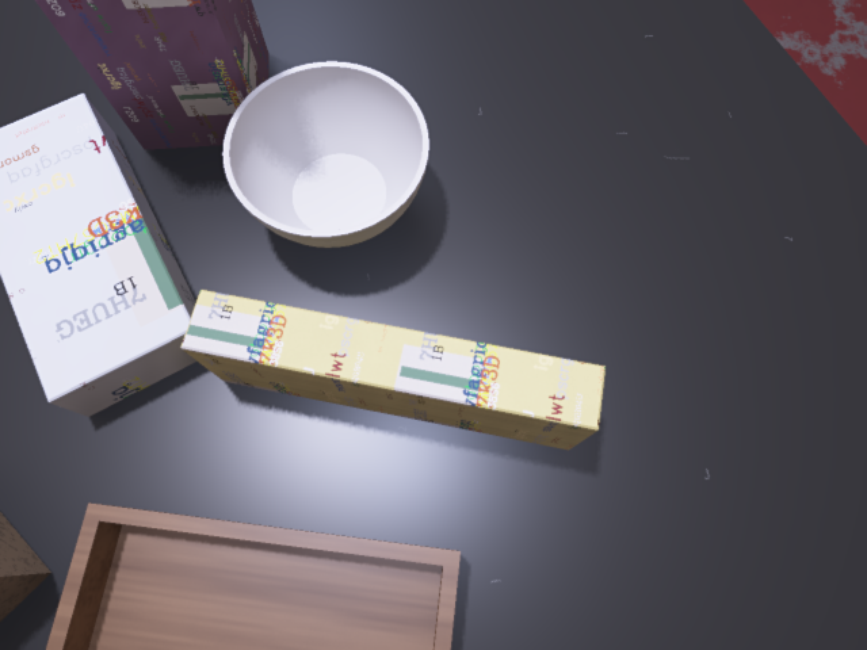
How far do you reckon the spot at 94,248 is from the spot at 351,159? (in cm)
12

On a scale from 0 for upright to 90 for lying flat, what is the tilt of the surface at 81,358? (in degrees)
90

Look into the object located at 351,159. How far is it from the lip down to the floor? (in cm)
4

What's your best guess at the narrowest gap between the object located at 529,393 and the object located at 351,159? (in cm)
3

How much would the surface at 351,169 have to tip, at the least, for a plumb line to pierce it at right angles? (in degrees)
0

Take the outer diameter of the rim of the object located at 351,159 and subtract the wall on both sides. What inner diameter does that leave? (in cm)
8

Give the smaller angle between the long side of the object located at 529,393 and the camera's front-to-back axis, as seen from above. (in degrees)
79

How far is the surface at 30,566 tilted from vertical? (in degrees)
0

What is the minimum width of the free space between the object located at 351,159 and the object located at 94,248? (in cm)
4

